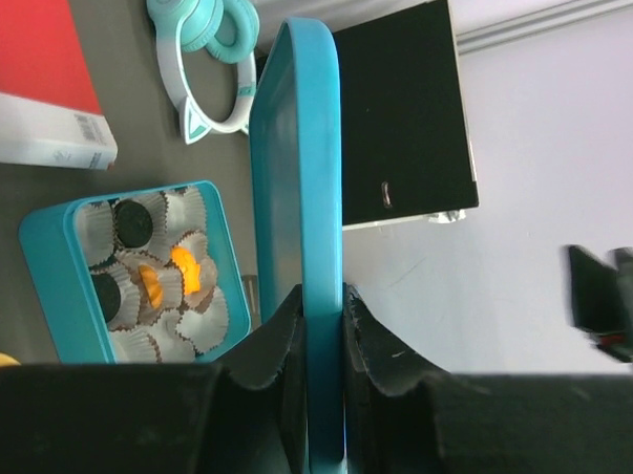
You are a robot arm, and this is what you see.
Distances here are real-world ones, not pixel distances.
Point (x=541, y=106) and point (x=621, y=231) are 26.4 cm apart.
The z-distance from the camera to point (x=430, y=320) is 84.2 cm.
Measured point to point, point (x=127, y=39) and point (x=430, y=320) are 70.9 cm apart.
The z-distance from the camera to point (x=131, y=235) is 38.8 cm.
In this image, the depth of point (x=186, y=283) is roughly 44.6 cm.
